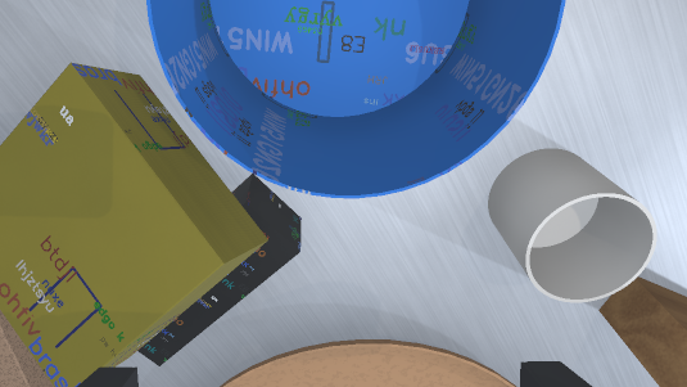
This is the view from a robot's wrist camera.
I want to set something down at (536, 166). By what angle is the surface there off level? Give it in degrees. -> 90 degrees
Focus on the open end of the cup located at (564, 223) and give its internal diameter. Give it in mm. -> 50 mm
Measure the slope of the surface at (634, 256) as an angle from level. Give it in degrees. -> 90 degrees
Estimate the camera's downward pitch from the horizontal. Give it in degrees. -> 64 degrees
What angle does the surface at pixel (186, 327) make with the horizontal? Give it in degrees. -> 0 degrees
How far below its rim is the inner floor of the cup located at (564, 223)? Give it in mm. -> 43 mm
